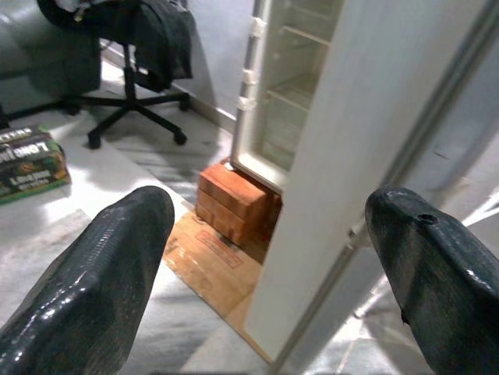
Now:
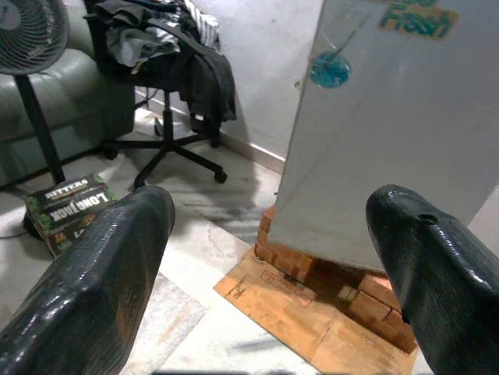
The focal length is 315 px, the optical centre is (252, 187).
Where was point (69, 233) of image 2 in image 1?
[4, 179]
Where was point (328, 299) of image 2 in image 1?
[260, 262]
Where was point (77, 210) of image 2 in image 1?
[14, 157]
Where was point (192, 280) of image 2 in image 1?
hidden
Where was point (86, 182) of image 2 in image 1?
[29, 131]
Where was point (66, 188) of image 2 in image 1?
[7, 135]
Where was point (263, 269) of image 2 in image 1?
[200, 229]
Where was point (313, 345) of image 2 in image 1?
[231, 303]
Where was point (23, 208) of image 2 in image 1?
out of view
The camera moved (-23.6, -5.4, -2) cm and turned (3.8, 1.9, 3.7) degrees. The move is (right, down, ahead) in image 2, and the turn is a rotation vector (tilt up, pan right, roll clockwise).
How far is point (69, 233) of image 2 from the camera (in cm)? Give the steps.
Match in image 1: (4, 179)
Lens distortion: small
With the camera's turn undone = (4, 179) rotated by (-3.8, -1.9, -3.7) degrees = (-13, 217)
Disparity in x = -13 − 69 = -82 px
Pixels from centre = -13 − 252 = -265 px
Depth = (focal length × move right − pixels from centre × move ahead) ÷ disparity = (315 × (-23.6) − (-265) × (-2)) ÷ (-82) = (-7434 − 530) ÷ (-82) = -7964 ÷ (-82) = 97.1 cm
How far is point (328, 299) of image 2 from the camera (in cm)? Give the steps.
Match in image 1: (260, 262)
Lens distortion: small
With the camera's turn undone = (260, 262) rotated by (-3.8, -1.9, -3.7) degrees = (255, 284)
Disparity in x = 255 − 328 = -73 px
Pixels from centre = 255 − 252 = 3 px
Depth = (focal length × move right − pixels from centre × move ahead) ÷ disparity = (315 × (-23.6) − 3 × (-2)) ÷ (-73) = (-7434 − (-6)) ÷ (-73) = -7428 ÷ (-73) = 101.8 cm
